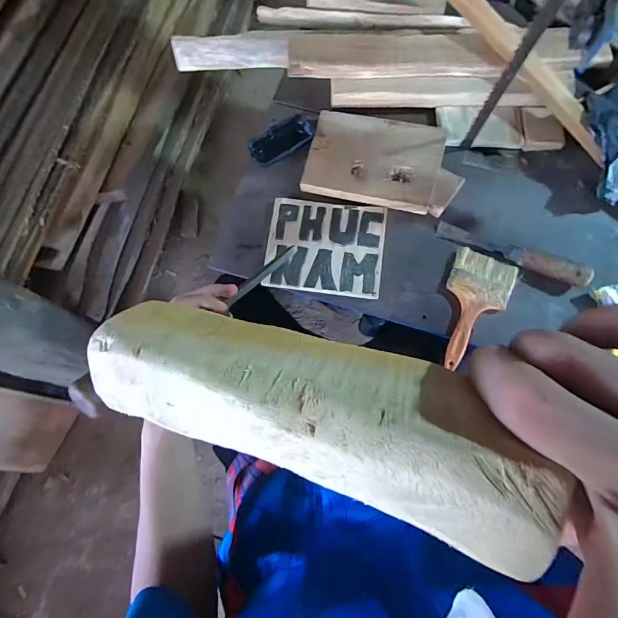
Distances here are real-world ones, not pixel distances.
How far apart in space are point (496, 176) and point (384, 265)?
10.03 inches

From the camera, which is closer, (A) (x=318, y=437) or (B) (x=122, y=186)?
(A) (x=318, y=437)

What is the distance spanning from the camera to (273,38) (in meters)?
0.648

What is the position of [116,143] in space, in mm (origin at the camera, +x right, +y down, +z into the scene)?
(-614, -531, 1156)

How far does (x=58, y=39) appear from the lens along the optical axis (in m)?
1.053

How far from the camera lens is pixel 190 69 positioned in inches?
25.30

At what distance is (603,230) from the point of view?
0.573m

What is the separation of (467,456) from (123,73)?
1.468 metres

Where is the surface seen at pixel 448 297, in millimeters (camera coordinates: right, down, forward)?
(214, -17, 553)

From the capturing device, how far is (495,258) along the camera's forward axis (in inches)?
22.21

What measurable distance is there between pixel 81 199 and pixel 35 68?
36.4 centimetres

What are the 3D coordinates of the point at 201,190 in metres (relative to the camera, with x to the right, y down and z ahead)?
(-0.412, -0.453, 1.379)

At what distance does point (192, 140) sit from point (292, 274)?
1.043 meters

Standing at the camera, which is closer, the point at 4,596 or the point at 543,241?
the point at 543,241

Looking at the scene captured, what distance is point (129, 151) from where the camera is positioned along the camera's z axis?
46.51 inches

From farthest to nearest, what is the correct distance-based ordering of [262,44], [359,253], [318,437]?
[262,44] > [359,253] > [318,437]

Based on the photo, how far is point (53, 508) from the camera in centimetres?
116.0

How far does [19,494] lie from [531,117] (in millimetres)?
1668

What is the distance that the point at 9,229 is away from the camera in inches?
38.96

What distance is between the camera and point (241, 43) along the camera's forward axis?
0.638 m

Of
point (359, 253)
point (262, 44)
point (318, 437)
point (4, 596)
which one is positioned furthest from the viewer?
point (4, 596)

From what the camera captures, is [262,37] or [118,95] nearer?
[262,37]

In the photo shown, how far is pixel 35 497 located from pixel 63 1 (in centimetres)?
150.4
